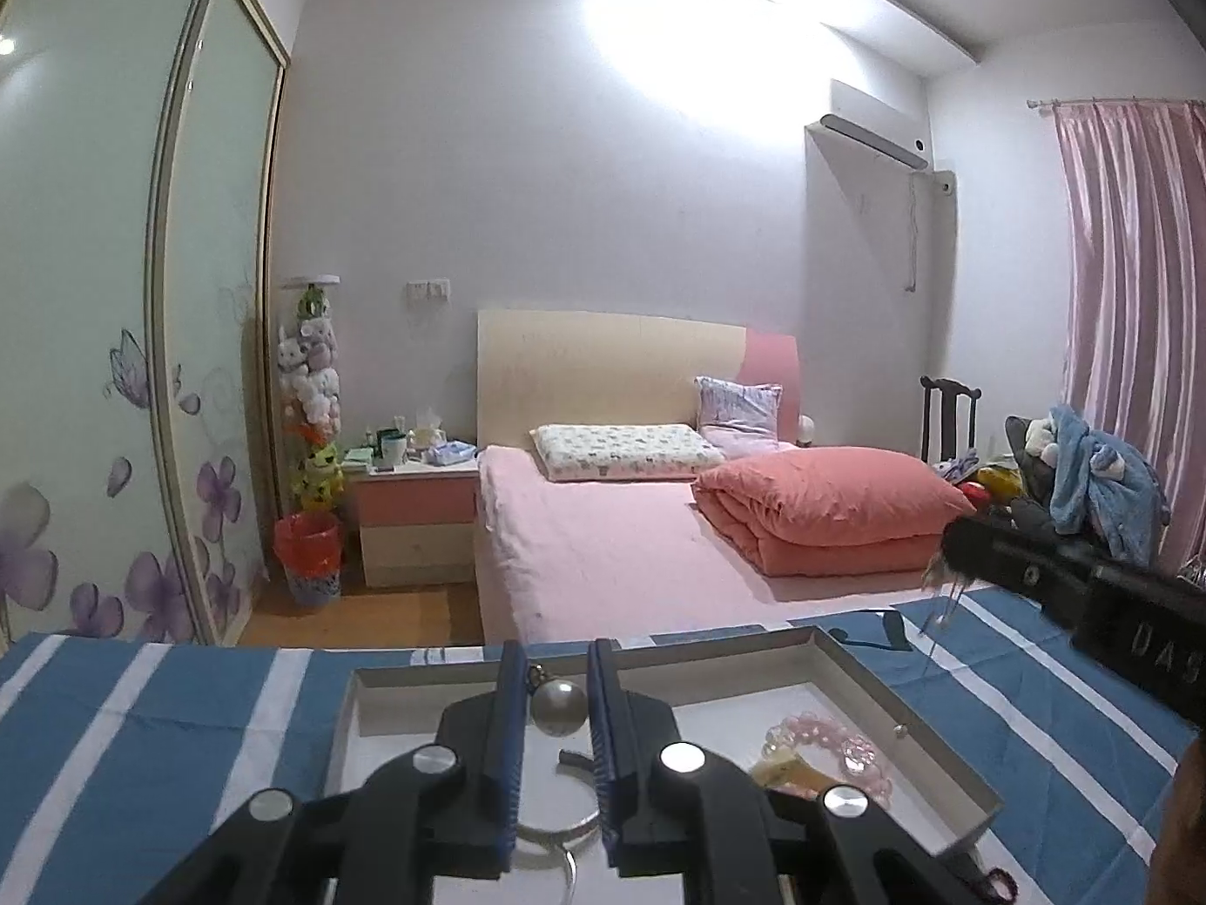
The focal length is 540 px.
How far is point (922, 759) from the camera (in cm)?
24.0
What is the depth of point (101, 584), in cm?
83.6
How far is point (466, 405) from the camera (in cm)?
210.0
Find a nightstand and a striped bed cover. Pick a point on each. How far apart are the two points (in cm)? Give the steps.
Nightstand: at (416, 514), depth ≈ 186.2 cm
Striped bed cover: at (131, 781), depth ≈ 20.9 cm
Gap in the image plane ≈ 31.9 cm
Depth gap = 186.2 - 20.9 = 165.3 cm
Straight-line distance = √(gap in the image plane² + depth gap²) = √(31.9² + 165.3²) = 168.3 cm
